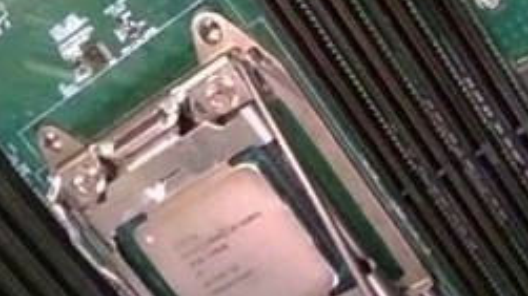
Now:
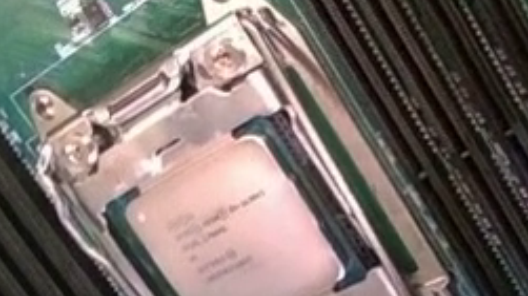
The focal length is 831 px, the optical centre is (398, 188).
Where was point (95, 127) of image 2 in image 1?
[101, 159]
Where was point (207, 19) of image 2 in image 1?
[199, 60]
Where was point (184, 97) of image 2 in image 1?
[182, 131]
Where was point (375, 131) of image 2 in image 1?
[359, 153]
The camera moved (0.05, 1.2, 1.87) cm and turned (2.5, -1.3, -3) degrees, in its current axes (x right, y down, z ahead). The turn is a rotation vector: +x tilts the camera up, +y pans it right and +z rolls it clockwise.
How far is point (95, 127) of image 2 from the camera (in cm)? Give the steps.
Same point in image 1: (101, 159)
Lens distortion: small
Corrected for the turn = (101, 159) rotated by (-2.5, 1.3, 3) degrees = (123, 180)
Parallax in y = 180 − 127 = 53 px
Pixels from centre = 180 − 188 = -8 px
Depth = (focal length × move down − pixels from centre × move ahead) / parallax = (831 × 1.2 − (-8) × 1.87) / 53 = (997.2 − (-14.96)) / 53 = 1012.16 / 53 = 19.1 cm
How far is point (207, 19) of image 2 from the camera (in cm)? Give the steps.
Same point in image 1: (199, 60)
Lens distortion: small
Corrected for the turn = (199, 60) rotated by (-2.5, 1.3, 3) degrees = (226, 88)
Parallax in y = 88 − 19 = 69 px
Pixels from centre = 88 − 188 = -100 px
Depth = (focal length × move down − pixels from centre × move ahead) / parallax = (831 × 1.2 − (-100) × 1.87) / 69 = (997.2 − (-187)) / 69 = 1184.2 / 69 = 17.2 cm
